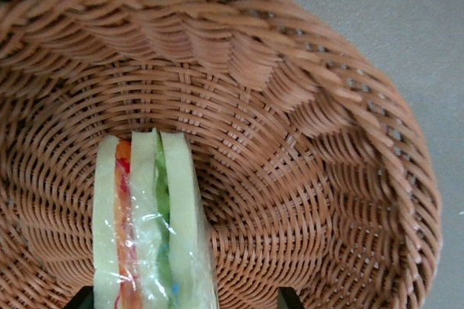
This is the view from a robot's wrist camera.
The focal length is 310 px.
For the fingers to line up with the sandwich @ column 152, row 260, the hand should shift 0.016 m to the left.
